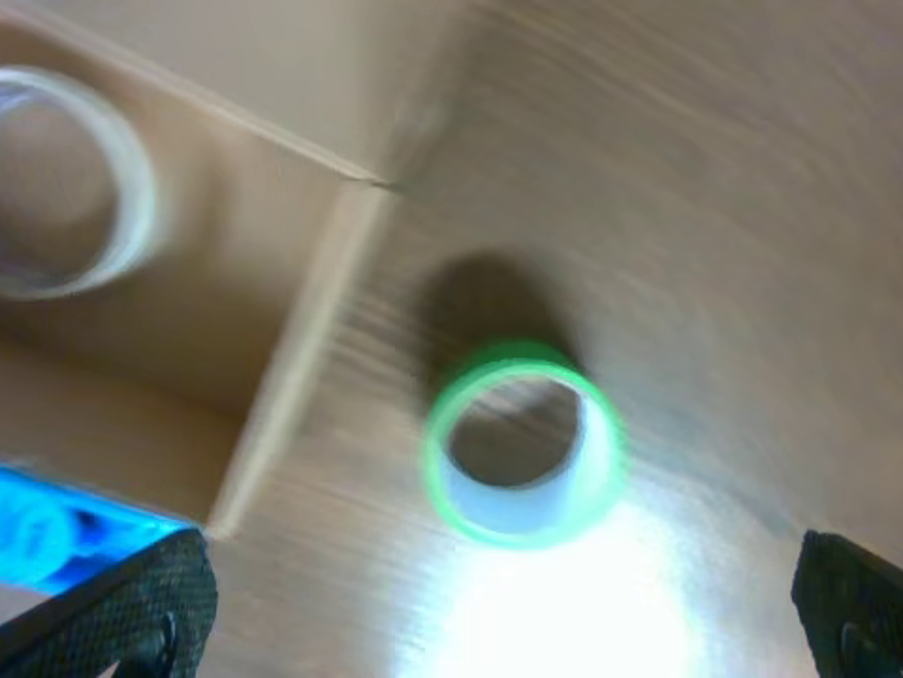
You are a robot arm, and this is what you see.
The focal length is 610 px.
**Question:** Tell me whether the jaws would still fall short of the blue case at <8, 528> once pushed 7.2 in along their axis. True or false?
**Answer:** false

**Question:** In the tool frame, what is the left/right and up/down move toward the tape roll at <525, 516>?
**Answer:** The gripper should go 1 cm to the right and 13 cm down.

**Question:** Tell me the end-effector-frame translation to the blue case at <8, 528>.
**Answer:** In the end effector's frame, the offset from the fingertips to the blue case at <8, 528> is 23 cm to the left, 12 cm down and 14 cm forward.

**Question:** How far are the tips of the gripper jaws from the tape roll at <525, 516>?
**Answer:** That's about 21 cm.

